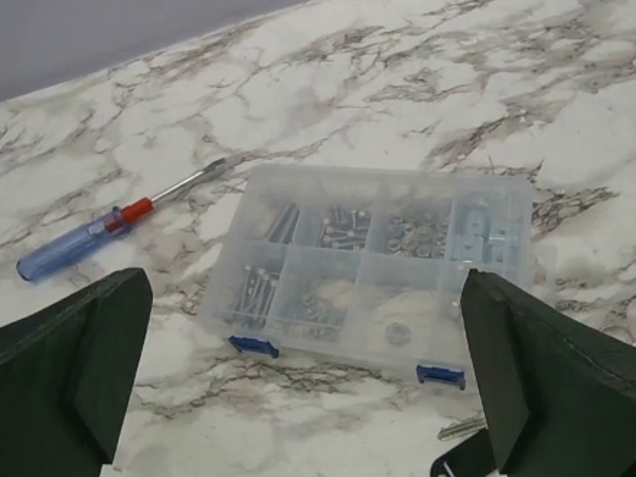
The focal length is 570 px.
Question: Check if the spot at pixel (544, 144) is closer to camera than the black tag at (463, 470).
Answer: No

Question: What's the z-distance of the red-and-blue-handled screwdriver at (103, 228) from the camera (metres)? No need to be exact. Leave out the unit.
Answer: 0.47

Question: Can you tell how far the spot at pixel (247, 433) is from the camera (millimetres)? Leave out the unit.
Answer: 365

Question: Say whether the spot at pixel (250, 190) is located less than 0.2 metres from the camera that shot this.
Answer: No

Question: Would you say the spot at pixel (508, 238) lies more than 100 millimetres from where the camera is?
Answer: Yes

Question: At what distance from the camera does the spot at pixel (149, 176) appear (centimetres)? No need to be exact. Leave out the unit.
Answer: 51

